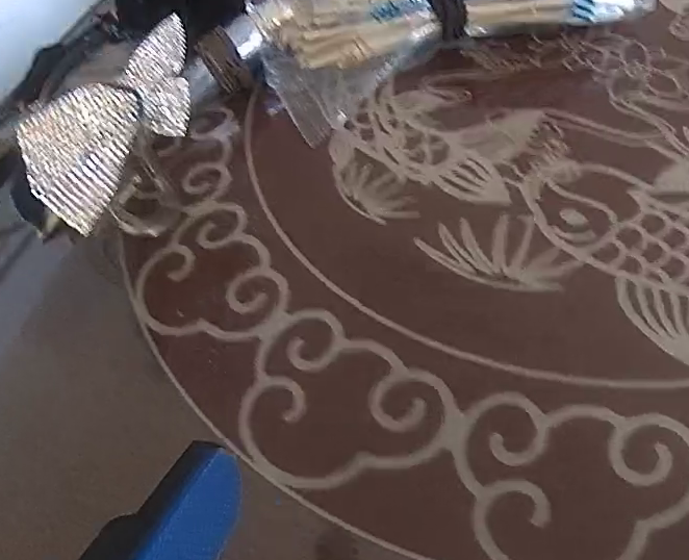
Of point (287, 372) and point (209, 451), the one in front from the camera's view is point (209, 451).
The camera sees point (468, 340) at a depth of 15.6 cm.
Point (204, 247) appears at a camera distance of 20.0 cm.
Point (426, 523) appears at a camera distance of 13.4 cm.
From the camera's viewpoint, the farther of point (319, 300) and point (545, 476) is point (319, 300).
The segment joining point (319, 300) and point (426, 523) has a length of 6.8 cm.
The distance from point (468, 340) to point (204, 247) is 9.1 cm.
